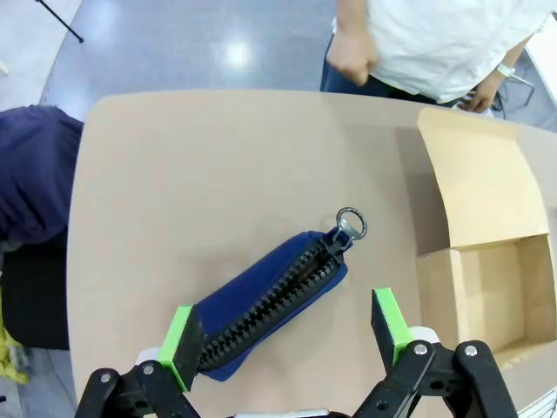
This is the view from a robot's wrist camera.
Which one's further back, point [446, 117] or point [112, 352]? Point [446, 117]
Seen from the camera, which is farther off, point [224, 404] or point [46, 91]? Point [46, 91]
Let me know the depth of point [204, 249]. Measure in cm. Roughly 39.7 centimeters
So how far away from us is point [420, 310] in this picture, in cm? Roughly 42.8 centimeters
